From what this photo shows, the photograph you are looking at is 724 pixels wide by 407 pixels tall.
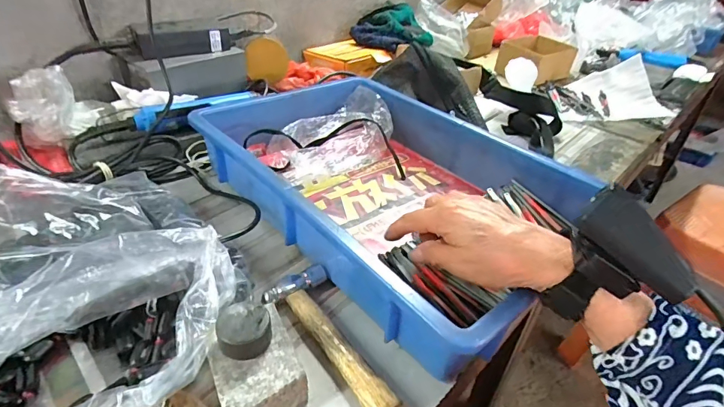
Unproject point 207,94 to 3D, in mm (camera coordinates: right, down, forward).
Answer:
(-243, -172, 657)

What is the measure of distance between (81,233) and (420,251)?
0.291m

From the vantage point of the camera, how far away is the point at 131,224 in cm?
38.9

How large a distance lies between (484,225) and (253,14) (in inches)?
24.72

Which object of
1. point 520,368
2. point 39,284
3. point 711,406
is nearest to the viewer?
point 711,406

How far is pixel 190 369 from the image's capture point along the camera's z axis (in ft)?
0.960

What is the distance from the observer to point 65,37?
1.838ft

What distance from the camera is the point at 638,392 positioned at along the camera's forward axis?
0.252 meters

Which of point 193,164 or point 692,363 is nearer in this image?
point 692,363

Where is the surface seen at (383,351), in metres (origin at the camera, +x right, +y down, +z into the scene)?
(0.018, 0.122, 0.345)

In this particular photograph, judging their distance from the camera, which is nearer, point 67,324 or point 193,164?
point 67,324

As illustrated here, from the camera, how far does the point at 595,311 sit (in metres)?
0.259

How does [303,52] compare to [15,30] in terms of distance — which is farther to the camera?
[303,52]

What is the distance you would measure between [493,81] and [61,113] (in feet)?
2.320

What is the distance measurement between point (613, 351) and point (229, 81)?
626 millimetres

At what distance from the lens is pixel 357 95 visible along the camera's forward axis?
660 mm

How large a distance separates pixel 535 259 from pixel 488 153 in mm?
277

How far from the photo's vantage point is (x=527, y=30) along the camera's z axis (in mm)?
1253

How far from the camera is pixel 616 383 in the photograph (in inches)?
10.19

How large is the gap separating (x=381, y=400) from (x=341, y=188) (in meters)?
0.291

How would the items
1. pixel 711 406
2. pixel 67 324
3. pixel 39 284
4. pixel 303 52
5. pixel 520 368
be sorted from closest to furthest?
pixel 711 406, pixel 39 284, pixel 67 324, pixel 303 52, pixel 520 368

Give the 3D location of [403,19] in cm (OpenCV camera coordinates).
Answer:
(8.8, -38.9, 88.5)

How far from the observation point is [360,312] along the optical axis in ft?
1.221
